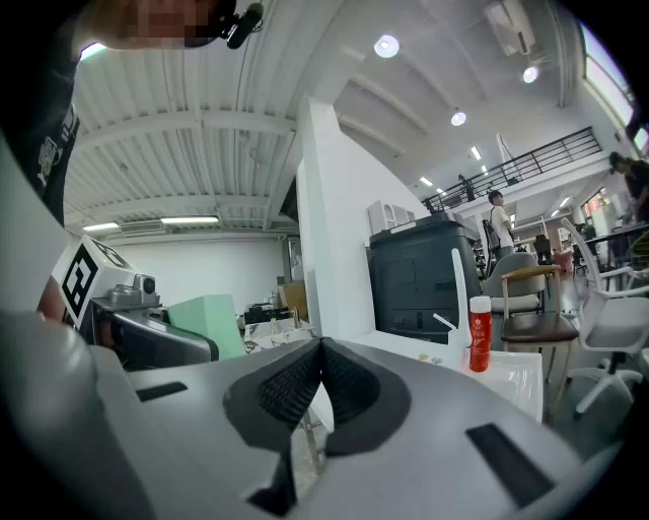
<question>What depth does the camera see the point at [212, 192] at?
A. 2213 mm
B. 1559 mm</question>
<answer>A. 2213 mm</answer>
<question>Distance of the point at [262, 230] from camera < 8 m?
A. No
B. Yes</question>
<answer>B. Yes</answer>
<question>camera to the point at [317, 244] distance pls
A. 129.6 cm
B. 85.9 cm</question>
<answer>B. 85.9 cm</answer>
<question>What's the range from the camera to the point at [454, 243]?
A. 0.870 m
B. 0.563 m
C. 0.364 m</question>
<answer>B. 0.563 m</answer>
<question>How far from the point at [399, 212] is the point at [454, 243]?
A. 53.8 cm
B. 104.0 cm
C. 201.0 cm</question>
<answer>C. 201.0 cm</answer>
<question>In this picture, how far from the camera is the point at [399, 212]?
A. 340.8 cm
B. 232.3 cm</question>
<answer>B. 232.3 cm</answer>
